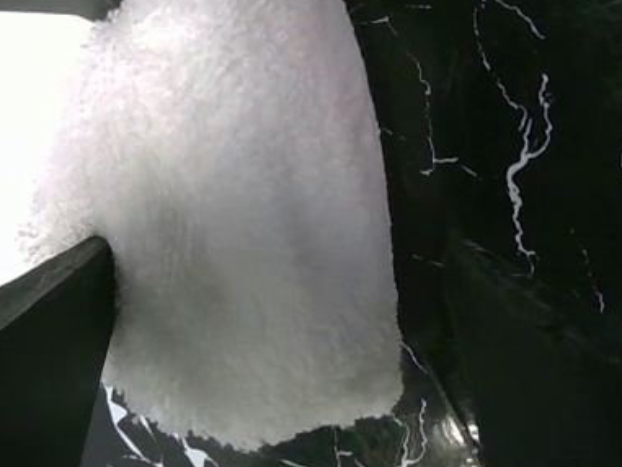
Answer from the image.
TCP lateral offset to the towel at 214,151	0.01 m to the left
